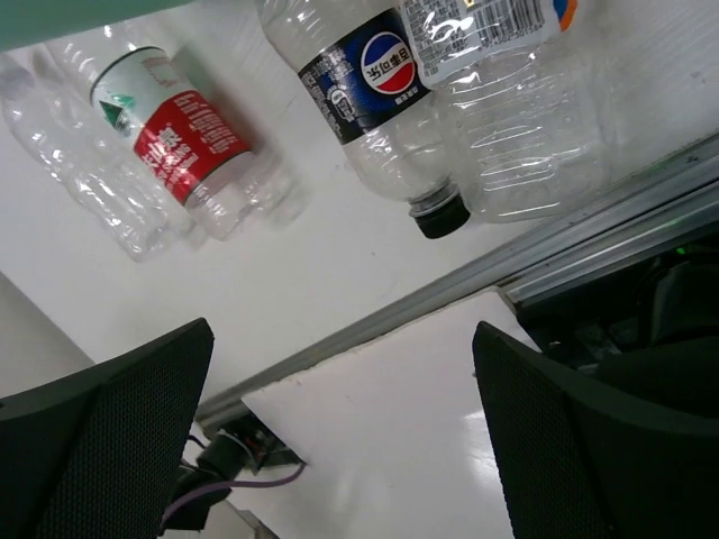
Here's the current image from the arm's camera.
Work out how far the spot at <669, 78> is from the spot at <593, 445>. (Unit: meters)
0.186 meters
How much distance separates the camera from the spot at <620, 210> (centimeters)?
22.6 centimeters
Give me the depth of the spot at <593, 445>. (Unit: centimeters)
7.2 centimeters
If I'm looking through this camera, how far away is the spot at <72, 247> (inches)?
22.7 inches
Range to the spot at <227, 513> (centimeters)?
90.5 centimeters
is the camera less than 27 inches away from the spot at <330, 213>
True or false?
true
